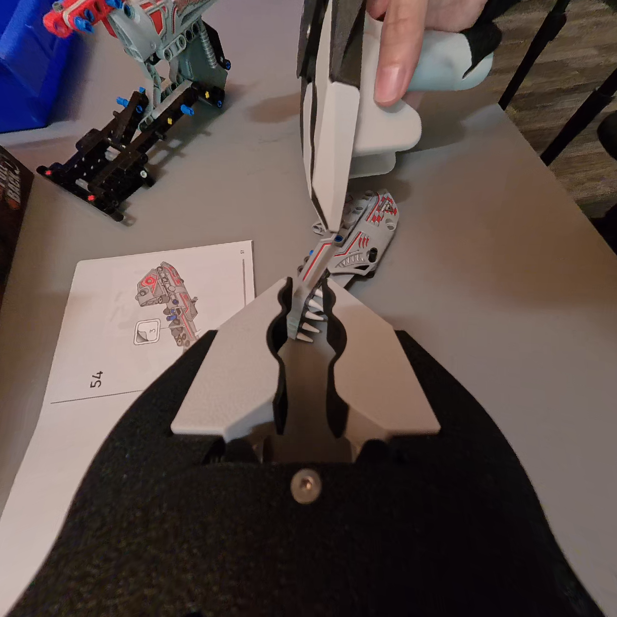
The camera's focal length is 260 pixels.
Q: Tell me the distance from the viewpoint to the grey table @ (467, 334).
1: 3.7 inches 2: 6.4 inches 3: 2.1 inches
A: 2: 6.4 inches
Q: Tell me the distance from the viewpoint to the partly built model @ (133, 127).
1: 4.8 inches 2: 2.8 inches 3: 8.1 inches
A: 3: 8.1 inches
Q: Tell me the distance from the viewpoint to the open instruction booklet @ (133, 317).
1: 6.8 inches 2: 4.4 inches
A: 1: 6.8 inches
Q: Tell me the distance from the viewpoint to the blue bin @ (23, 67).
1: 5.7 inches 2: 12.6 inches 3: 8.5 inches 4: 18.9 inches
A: 3: 8.5 inches
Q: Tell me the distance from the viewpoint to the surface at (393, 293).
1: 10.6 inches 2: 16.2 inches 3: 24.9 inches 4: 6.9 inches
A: 4: 6.9 inches
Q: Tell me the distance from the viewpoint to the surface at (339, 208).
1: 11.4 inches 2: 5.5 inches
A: 2: 5.5 inches
